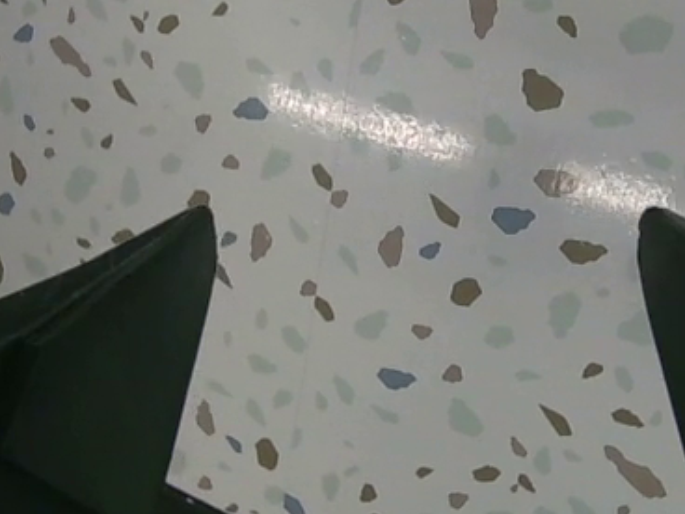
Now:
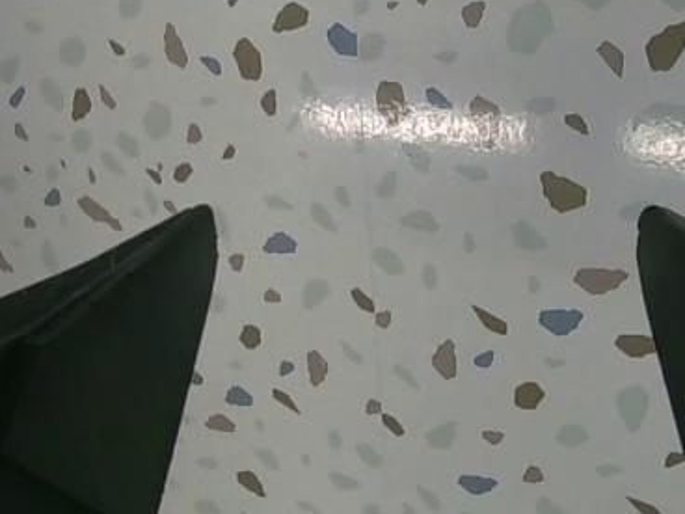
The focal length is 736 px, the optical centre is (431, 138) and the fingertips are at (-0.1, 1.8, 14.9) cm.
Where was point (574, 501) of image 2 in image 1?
[487, 405]
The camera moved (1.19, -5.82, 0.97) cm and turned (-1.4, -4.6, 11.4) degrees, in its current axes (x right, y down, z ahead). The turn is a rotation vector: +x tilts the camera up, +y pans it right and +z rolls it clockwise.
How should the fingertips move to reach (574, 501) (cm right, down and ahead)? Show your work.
Same point in image 1: (487, 405)
Lens distortion: small
With the camera's turn undone = (487, 405) rotated by (1.4, 4.6, -11.4) degrees = (596, 366)
Disparity in y = 366 − 501 = -135 px
Pixels from centre = 366 − 138 = 228 px
Depth = (focal length × move down − pixels from centre × move ahead) ÷ disparity = (736 × (-5.82) − 228 × 0.97) ÷ (-135) = (-4283.52 − 221.16) ÷ (-135) = -4504.68 ÷ (-135) = 33.4 cm
Right of the camera ≈ 6.5 cm
Down from the camera ≈ 16.6 cm
From the fingertips = (right, down, depth) − fingertips = (6.5, 16.6, 33.4) − (-0.1, 1.8, 14.9) = (6.6, 14.8, 18.5) cm
Would the fingertips close on that exact spot? no
